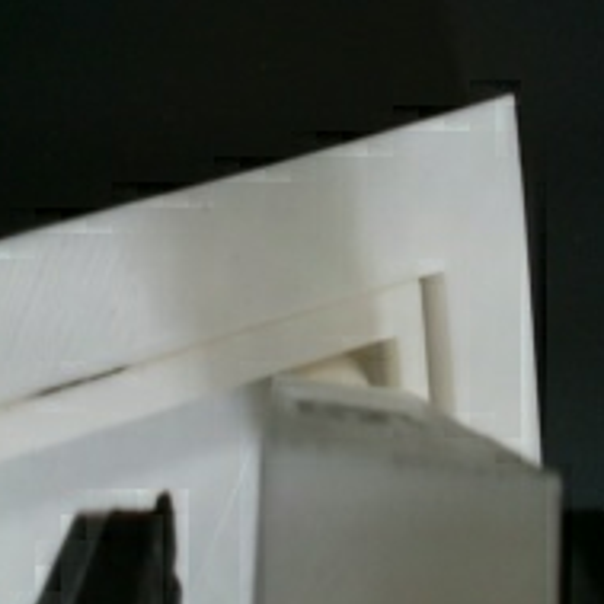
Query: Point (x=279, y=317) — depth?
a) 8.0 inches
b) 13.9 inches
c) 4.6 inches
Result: c)
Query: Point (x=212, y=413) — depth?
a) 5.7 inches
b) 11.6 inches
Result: a)
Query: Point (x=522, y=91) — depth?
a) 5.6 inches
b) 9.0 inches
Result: a)
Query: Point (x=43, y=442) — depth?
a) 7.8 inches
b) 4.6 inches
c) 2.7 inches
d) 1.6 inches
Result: b)
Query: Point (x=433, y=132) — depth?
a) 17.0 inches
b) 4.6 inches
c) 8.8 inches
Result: b)
